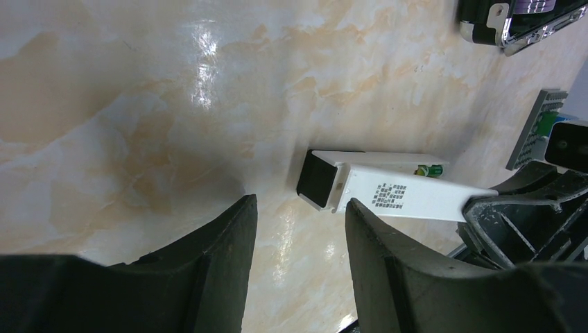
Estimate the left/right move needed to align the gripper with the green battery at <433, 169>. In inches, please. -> 4.1 in right.
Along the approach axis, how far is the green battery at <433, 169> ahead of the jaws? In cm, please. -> Approx. 6.7 cm.
